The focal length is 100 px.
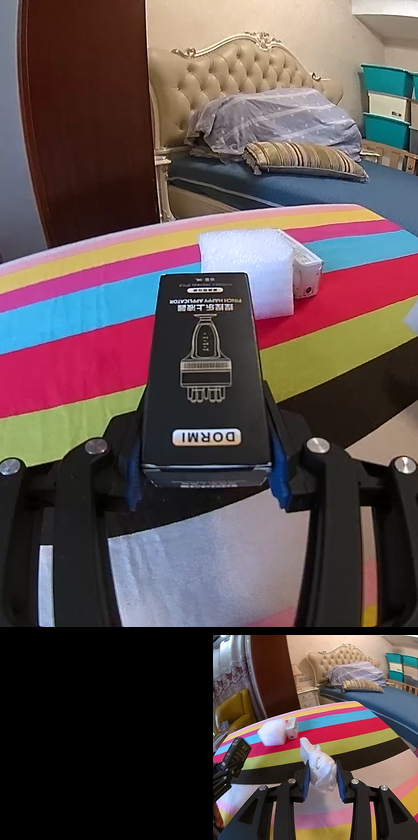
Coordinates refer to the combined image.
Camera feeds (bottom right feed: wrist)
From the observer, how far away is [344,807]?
106 millimetres

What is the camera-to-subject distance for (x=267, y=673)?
1.673ft

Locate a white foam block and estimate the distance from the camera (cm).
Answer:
(272, 733), 22.8 cm

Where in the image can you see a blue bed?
(393,706)

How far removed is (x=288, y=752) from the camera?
0.223 metres

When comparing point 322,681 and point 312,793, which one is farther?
point 322,681

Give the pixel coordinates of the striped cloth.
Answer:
[346, 733]

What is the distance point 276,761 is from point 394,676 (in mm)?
3584

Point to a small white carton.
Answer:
[291, 729]

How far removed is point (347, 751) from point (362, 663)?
2.029m

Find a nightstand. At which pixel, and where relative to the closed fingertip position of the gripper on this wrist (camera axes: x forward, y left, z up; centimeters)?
[307, 695], offset (136.1, 14.7, 71.6)

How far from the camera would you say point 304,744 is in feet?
0.466

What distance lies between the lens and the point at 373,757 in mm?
162

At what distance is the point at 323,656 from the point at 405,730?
183.7cm

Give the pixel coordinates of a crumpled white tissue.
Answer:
(321, 766)

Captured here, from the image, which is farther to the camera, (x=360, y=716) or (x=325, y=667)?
(x=325, y=667)

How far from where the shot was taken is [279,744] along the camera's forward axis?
0.248 m

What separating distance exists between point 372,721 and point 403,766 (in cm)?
17.4

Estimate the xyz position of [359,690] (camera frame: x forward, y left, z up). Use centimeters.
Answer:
(102.3, -53.8, 60.1)

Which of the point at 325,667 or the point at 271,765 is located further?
the point at 325,667

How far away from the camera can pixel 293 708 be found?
712 mm

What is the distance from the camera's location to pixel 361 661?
1.574 metres

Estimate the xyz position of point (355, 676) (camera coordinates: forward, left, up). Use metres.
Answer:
(1.286, -0.636, 1.016)
